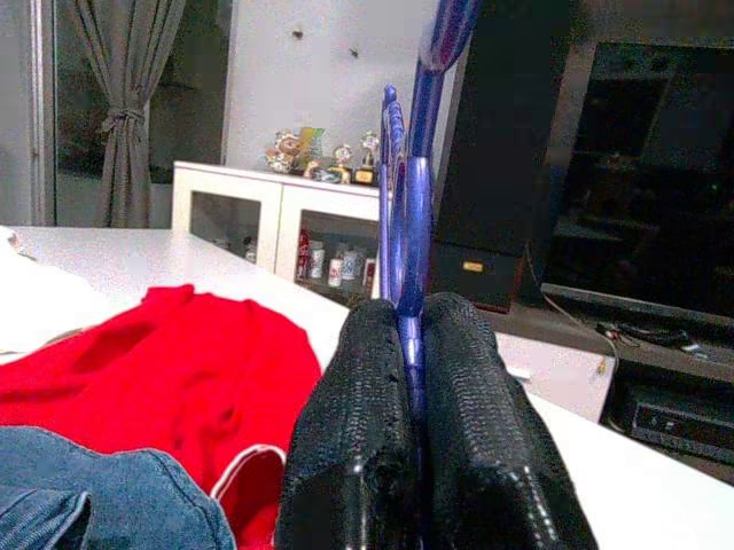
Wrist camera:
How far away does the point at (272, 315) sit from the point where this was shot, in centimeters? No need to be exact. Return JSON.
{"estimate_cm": 59}

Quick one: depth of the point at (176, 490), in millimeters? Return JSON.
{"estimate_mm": 239}

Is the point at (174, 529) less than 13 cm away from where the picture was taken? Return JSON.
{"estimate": false}

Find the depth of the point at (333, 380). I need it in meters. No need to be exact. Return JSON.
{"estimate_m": 0.07}

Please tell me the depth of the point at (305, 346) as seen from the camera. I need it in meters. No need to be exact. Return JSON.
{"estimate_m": 0.56}

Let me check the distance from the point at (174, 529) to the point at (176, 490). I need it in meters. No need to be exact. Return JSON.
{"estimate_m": 0.03}

